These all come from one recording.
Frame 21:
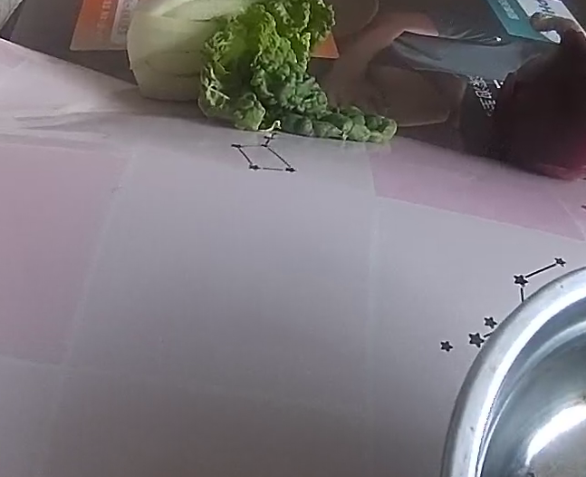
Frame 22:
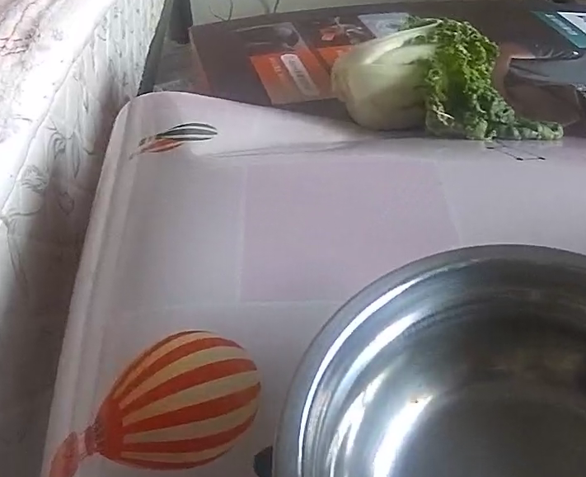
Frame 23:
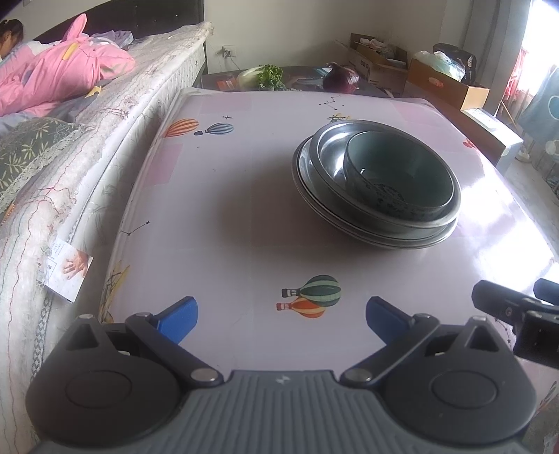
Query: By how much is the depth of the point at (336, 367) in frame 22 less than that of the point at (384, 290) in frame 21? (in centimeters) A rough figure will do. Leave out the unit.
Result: 8
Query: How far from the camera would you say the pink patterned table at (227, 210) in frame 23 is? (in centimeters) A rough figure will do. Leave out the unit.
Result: 28
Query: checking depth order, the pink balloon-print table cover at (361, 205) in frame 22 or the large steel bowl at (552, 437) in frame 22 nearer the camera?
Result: large steel bowl
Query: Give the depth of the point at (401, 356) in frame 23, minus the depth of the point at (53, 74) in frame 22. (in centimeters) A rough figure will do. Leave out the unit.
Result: -36
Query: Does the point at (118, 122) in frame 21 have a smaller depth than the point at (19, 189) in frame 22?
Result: Yes.
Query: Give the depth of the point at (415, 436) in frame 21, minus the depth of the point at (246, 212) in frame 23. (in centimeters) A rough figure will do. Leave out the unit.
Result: -7
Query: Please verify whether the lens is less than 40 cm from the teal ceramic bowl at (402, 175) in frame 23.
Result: Yes.
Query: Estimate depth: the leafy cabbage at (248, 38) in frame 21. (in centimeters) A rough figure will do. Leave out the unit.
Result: 35
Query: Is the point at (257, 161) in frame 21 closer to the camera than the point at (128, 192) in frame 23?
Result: Yes.
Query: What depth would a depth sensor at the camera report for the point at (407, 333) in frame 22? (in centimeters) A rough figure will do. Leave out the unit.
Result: 19
